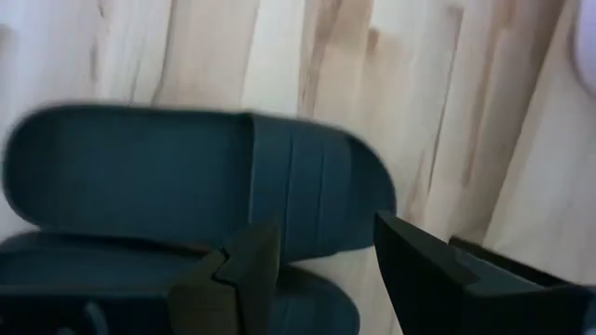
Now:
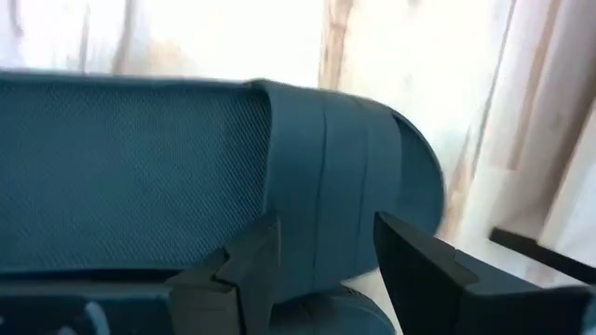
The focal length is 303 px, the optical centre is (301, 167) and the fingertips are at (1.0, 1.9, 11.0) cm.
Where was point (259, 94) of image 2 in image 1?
[248, 121]
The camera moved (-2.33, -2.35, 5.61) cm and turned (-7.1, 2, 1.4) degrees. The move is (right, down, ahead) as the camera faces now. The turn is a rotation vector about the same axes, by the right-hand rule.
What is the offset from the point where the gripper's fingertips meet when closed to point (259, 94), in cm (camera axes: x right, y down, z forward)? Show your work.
Match in image 1: (248, 121)
Lens distortion: small
Without the rotation = (248, 121) rotated by (7.1, -2, -1.4) degrees = (234, 83)
Parallax in x = 234 − 259 = -25 px
Pixels from centre = 234 − 301 = -67 px
Depth = (focal length × move right − pixels from centre × move ahead) ÷ parallax = (303 × (-2.33) − (-67) × 5.61) ÷ (-25) = (-705.99 − (-375.87)) ÷ (-25) = -330.12 ÷ (-25) = 13.2 cm
Right of the camera = (x − centre x) × depth ÷ focal length = (259 − 301) × 13.2 ÷ 303 = -1.8 cm
Down from the camera = (y − centre y) × depth ÷ focal length = (94 − 167) × 13.2 ÷ 303 = -3.2 cm
Offset = (right, down, depth) − fingertips = (-1.8, -3.2, 13.2) − (1.0, 1.9, 11.0) = (-2.8, -5.1, 2.2) cm
Between the fingers? no
